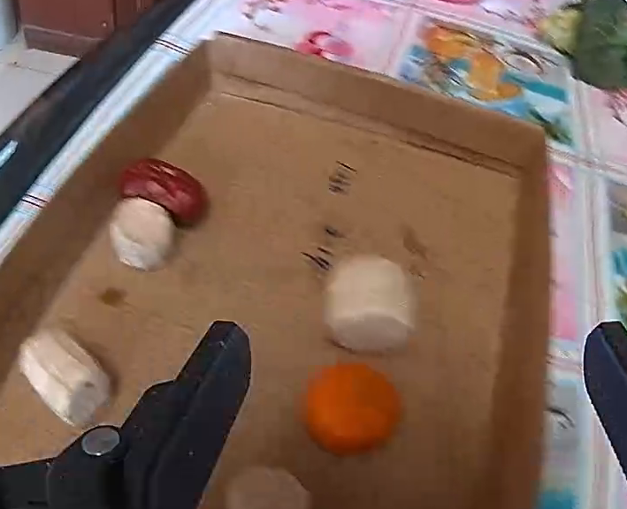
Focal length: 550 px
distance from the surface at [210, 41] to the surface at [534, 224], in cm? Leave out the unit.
21.0
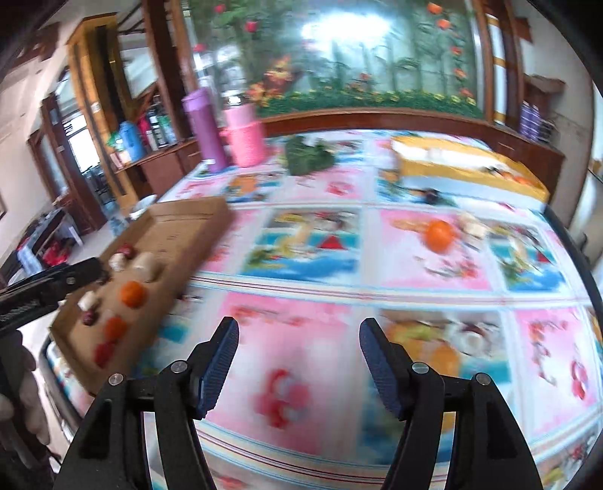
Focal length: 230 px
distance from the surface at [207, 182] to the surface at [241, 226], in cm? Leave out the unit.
25.2
